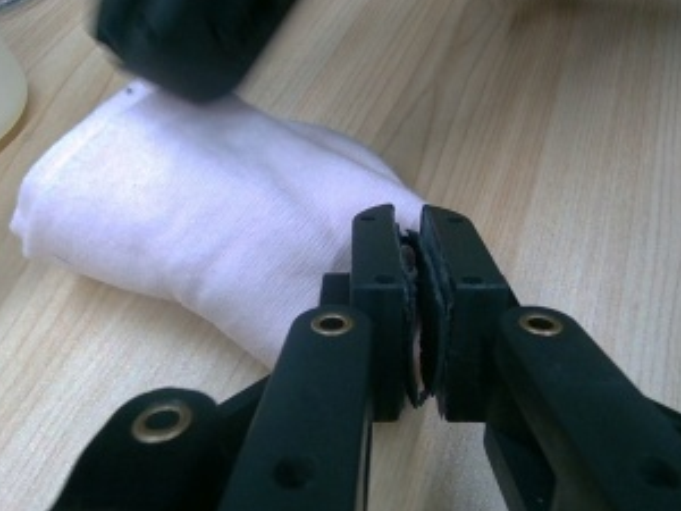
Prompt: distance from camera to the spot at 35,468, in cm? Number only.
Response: 10.9

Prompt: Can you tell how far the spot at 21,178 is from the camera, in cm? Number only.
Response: 15.2

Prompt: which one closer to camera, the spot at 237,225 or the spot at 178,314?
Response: spot at 237,225

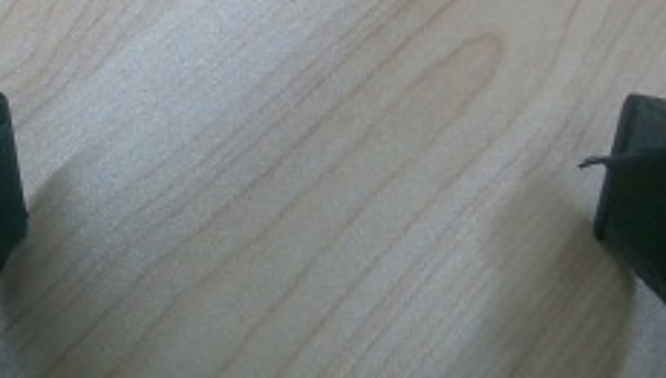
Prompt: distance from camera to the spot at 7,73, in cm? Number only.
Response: 10.1

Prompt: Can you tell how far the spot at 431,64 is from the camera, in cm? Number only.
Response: 11.0

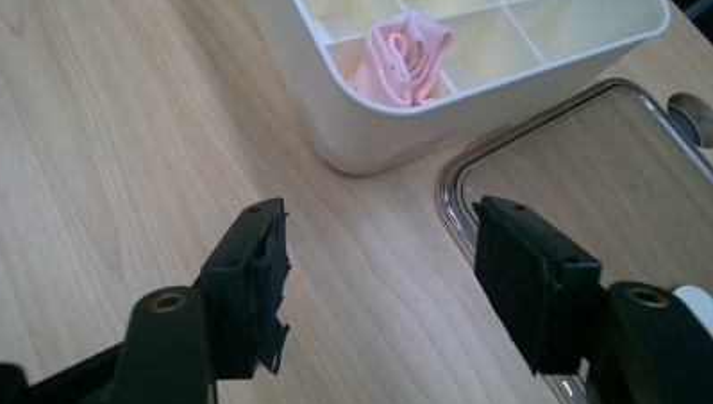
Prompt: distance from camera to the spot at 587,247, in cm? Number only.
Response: 23.8

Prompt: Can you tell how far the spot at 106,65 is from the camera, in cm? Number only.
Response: 20.9

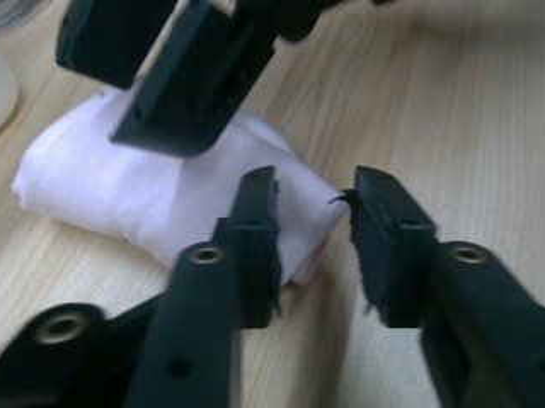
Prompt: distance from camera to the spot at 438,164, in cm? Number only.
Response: 13.9

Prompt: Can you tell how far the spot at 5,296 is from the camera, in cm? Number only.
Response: 12.2

